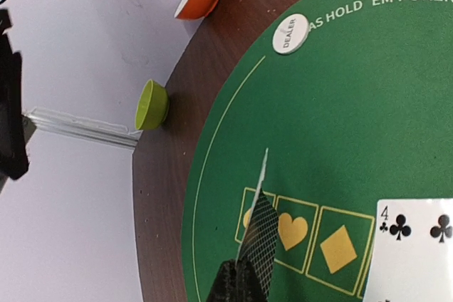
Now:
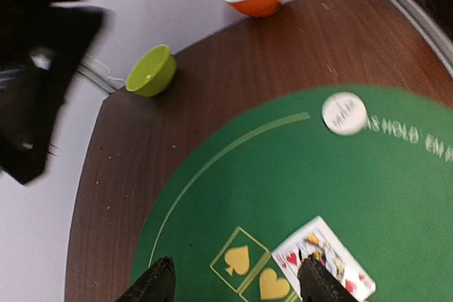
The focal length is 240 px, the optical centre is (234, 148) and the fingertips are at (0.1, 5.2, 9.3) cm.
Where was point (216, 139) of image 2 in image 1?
[209, 124]
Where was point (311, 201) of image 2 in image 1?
[293, 124]
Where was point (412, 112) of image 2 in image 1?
out of view
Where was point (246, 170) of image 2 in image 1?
[235, 133]
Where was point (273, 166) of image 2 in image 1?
[253, 115]
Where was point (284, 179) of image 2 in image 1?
[264, 119]
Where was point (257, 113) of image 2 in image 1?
[229, 83]
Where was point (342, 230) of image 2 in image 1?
[333, 134]
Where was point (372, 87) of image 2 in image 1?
out of view
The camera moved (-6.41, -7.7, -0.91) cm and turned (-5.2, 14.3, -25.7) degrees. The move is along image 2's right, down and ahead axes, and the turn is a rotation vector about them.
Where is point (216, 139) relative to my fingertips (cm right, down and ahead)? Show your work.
Match in image 1: (209, 124)
Lens distortion: small
Without the rotation = (209, 124) rotated by (5.2, -14.3, 25.7) degrees = (166, 78)
Disparity in y = 78 - 139 = -61 px
Pixels from centre = 78 - 148 = -70 px
Depth = (focal length · move down - pixels from centre · move ahead) / disparity = (240 · (-7.7) - (-70) · (-0.91)) / (-61) = (-1848 - 63.7) / (-61) = -1911.7 / (-61) = 31.3 cm
Right of the camera = (x - centre x) · depth / focal length = (216 - 234) · 31.3 / 240 = -2.3 cm
Down from the camera = (y - centre y) · depth / focal length = (139 - 148) · 31.3 / 240 = -1.2 cm
Offset = (right, down, depth) - fingertips = (-2.3, -1.2, 31.3) - (0.1, 5.2, 9.3) = (-2.4, -6.4, 22.0) cm
If I closed now, would that point be between the fingertips? no
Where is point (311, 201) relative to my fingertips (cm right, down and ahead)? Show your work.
Match in image 1: (293, 124)
Lens distortion: small
Without the rotation = (293, 124) rotated by (5.2, -14.3, 25.7) degrees = (243, 118)
Disparity in y = 118 - 201 = -83 px
Pixels from centre = 118 - 148 = -30 px
Depth = (focal length · move down - pixels from centre · move ahead) / disparity = (240 · (-7.7) - (-30) · (-0.91)) / (-83) = (-1848 - 27.3) / (-83) = -1875.3 / (-83) = 22.6 cm
Right of the camera ≈ 7.7 cm
Down from the camera ≈ 5.4 cm
Offset = (right, down, depth) - fingertips = (7.7, 5.4, 22.6) - (0.1, 5.2, 9.3) = (7.6, 0.2, 13.3) cm
If I closed now, would that point be between the fingertips? no
